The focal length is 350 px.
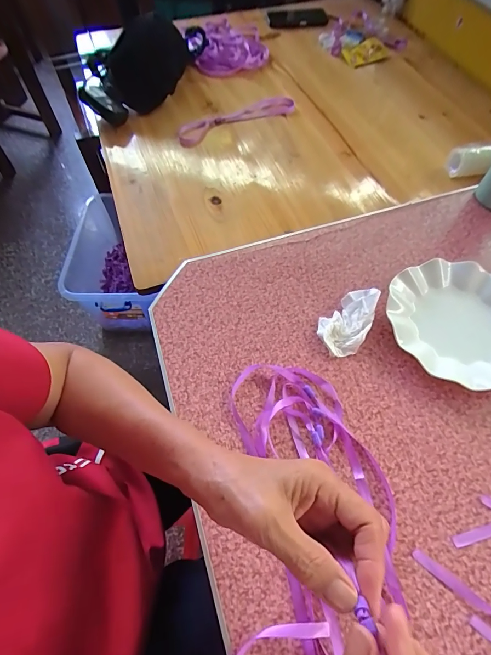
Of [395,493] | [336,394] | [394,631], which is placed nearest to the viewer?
[394,631]

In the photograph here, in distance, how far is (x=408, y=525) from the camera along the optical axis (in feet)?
1.159

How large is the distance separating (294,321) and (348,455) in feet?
0.579

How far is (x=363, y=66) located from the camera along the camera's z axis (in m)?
0.793

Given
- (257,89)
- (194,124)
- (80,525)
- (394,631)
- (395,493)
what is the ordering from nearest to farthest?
(394,631) < (80,525) < (395,493) < (194,124) < (257,89)

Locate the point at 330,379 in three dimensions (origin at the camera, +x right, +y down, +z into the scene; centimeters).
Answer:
(10.4, 6.3, 43.1)

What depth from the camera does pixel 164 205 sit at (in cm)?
66.3

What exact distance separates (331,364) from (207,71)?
82.8 cm

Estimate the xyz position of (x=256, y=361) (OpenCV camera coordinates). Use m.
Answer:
(0.014, 0.042, 0.445)

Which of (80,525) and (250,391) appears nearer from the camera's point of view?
(80,525)

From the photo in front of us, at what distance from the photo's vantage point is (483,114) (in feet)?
2.336

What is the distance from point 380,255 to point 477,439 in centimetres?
26.9

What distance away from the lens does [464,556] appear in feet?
1.115

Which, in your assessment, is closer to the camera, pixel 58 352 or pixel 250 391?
pixel 58 352

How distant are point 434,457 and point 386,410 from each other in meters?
0.067

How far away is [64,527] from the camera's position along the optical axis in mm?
271

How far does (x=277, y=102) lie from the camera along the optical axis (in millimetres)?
740

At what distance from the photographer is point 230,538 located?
0.348m

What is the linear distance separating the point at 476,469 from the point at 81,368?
0.429 metres

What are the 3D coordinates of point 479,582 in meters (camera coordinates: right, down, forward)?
(0.218, 0.237, 0.329)

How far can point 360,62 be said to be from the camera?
791mm

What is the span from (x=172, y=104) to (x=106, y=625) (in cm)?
85.6

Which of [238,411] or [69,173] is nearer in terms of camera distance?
[238,411]
